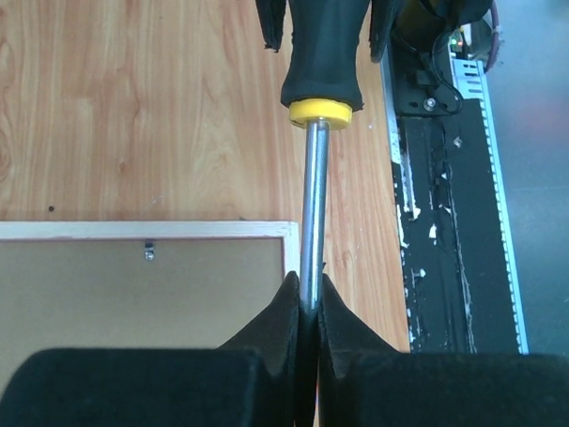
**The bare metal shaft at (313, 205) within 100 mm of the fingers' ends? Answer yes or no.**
yes

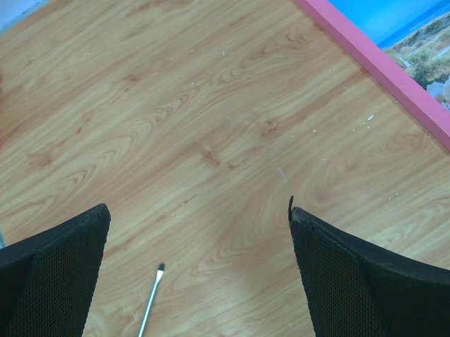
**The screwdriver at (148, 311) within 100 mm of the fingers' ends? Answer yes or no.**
no

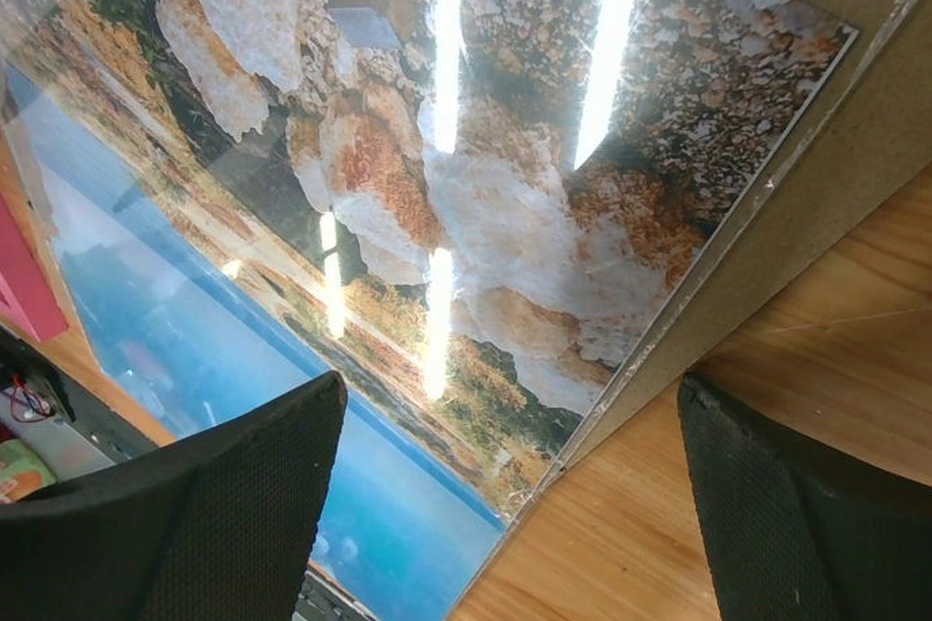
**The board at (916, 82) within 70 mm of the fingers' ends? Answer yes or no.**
no

